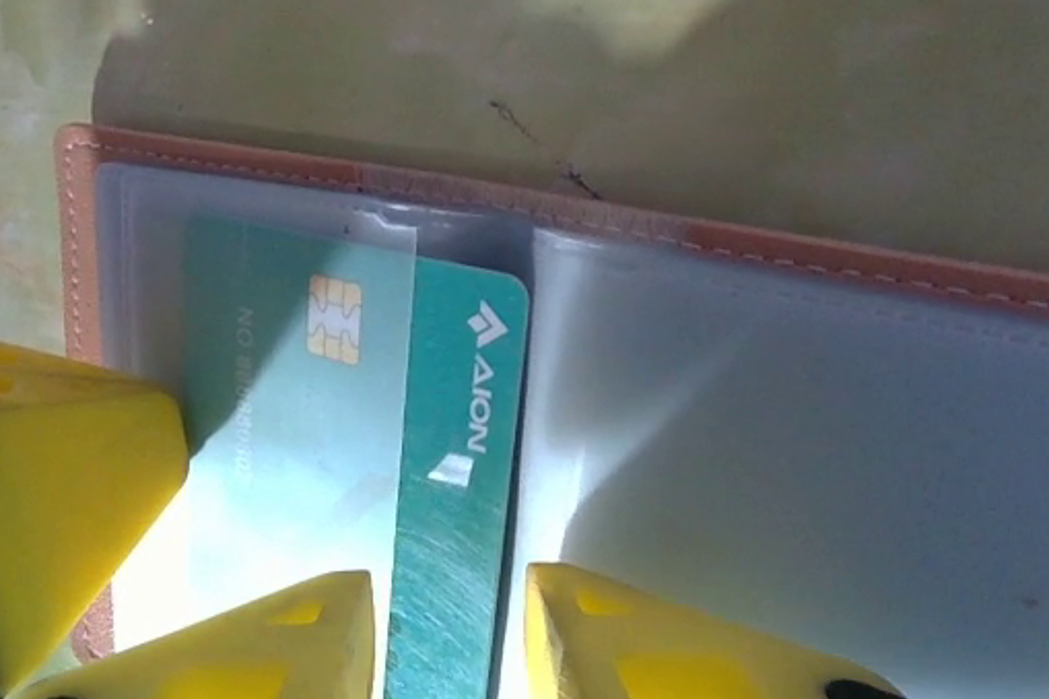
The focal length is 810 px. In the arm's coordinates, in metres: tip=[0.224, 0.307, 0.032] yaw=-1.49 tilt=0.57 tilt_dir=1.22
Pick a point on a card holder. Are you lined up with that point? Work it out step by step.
Card holder: pixel (829, 460)
Where the gripper would land: (499, 553)
Error right in the picture ≈ 0.038 m
Error up in the picture ≈ 0.018 m
Picture right, in the arm's axes = (cos(yaw), sin(yaw)) = (cos(-1.49), sin(-1.49)) = (0.081, -0.997)
Picture up, in the arm's axes = (-sin(yaw), cos(yaw)) = (0.997, 0.081)
Move = error right × picture right + error up × picture up = 0.038 × (0.081, -0.997) + 0.018 × (0.997, 0.081) = (0.021, -0.036) m
New position = tip + move = (0.224, 0.307) + (0.021, -0.036) = (0.245, 0.271) m
Length of the move = √(0.021² + (-0.036)²) = 0.042 m
Lined up (within 0.02 m)? 0.042 ≥ 0.02, so no
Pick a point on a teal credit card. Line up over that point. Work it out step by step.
Teal credit card: pixel (353, 372)
Where the gripper would land: (499, 553)
Error right in the picture ≈ -0.019 m
Error up in the picture ≈ 0.024 m
Picture right, in the arm's axes = (cos(yaw), sin(yaw)) = (cos(-1.49), sin(-1.49)) = (0.081, -0.997)
Picture up, in the arm's axes = (-sin(yaw), cos(yaw)) = (0.997, 0.081)
Move = error right × picture right + error up × picture up = -0.019 × (0.081, -0.997) + 0.024 × (0.997, 0.081) = (0.022, 0.021) m
New position = tip + move = (0.224, 0.307) + (0.022, 0.021) = (0.246, 0.328) m
Length of the move = √(0.022² + 0.021²) = 0.030 m
Lined up before moving (within 0.02 m)? 0.030 ≥ 0.02, so no
